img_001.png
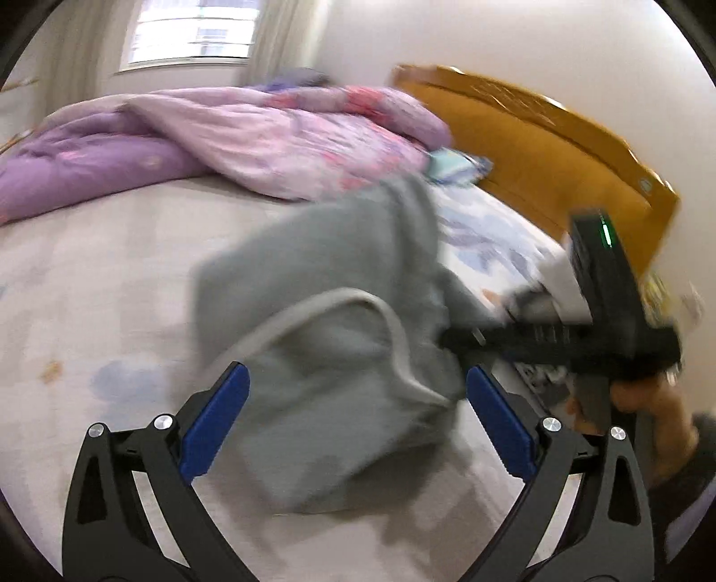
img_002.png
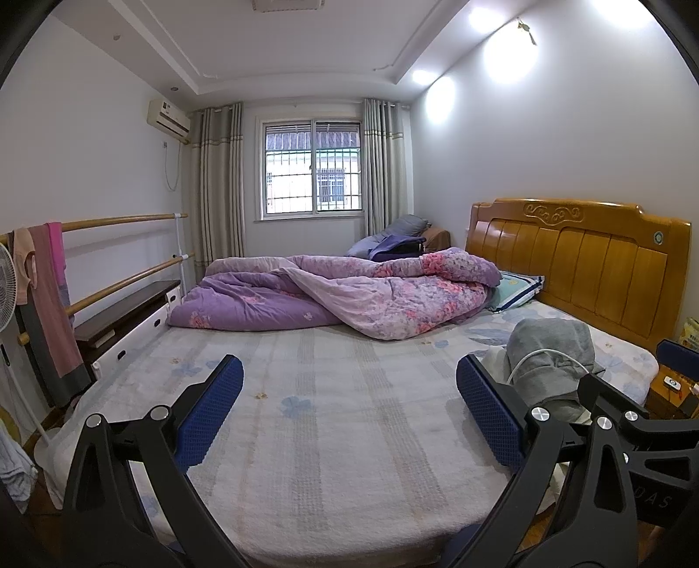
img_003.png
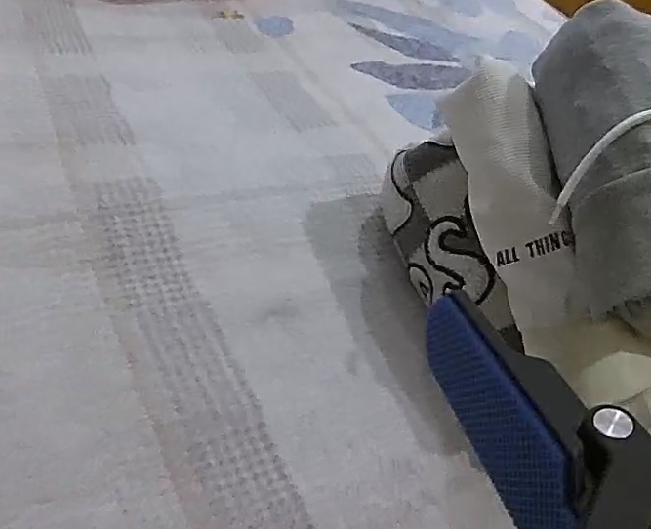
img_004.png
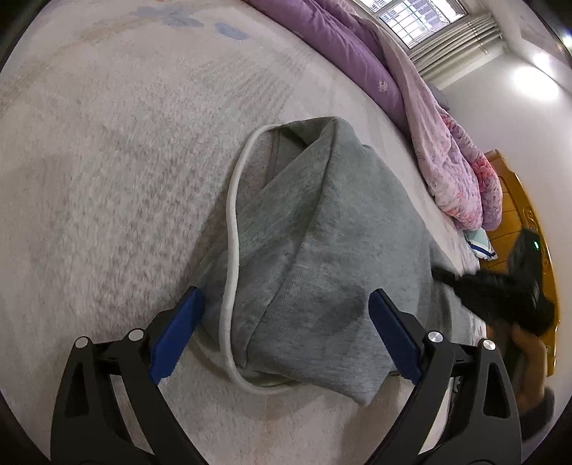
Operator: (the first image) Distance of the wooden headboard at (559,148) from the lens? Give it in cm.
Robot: Approximately 82.2 cm.
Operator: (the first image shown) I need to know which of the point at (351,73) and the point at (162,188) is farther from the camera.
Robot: The point at (351,73).
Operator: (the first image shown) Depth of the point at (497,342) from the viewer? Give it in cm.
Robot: Approximately 16.9 cm.
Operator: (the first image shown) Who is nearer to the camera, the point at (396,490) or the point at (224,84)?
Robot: The point at (396,490).
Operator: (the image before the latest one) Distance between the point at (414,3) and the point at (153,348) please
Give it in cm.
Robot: Approximately 82.2 cm.
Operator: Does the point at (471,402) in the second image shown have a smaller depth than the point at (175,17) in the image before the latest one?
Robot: Yes.
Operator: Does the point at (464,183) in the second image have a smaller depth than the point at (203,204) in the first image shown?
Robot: No.
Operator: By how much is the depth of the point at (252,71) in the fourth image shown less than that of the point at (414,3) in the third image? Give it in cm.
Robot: 76.5 cm.
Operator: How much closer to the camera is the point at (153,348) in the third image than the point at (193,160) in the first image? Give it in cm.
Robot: 11.8 cm.
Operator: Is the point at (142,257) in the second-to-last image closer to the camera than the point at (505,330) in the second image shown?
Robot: Yes.
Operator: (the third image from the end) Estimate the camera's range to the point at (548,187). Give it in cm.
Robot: Approximately 125.4 cm.
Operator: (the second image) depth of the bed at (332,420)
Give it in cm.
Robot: Approximately 60.2 cm.
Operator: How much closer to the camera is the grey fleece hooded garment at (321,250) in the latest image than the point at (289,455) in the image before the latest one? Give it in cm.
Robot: 24.7 cm.
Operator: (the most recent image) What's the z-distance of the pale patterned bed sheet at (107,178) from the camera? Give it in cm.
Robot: Approximately 9.1 cm.
